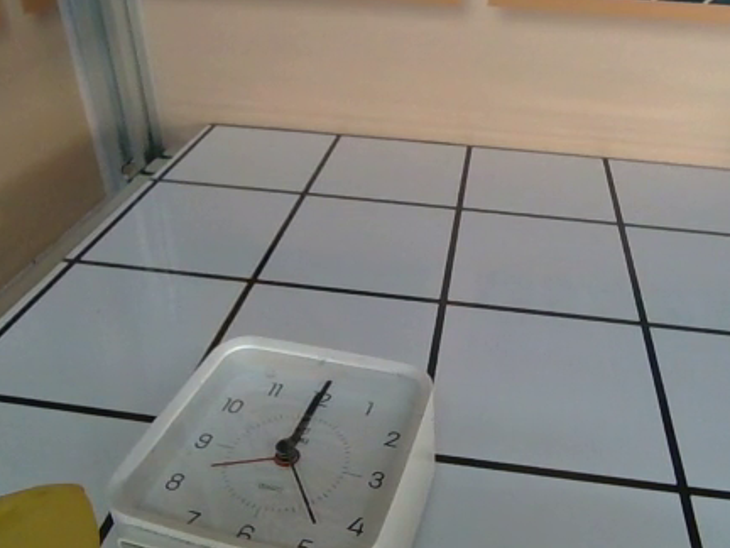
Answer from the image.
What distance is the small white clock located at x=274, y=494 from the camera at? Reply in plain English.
The distance between the lens and the small white clock located at x=274, y=494 is 19.6cm.
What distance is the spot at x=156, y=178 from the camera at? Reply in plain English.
The distance between the lens and the spot at x=156, y=178 is 45.6cm.
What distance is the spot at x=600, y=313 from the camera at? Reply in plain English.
The distance between the lens and the spot at x=600, y=313 is 32.8cm.
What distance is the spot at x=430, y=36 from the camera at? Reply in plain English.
The distance between the lens and the spot at x=430, y=36 is 46.3cm.
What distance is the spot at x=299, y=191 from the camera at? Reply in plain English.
The distance between the lens and the spot at x=299, y=191 is 43.9cm.
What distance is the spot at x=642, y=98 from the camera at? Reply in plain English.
The distance between the lens and the spot at x=642, y=98 is 45.5cm.
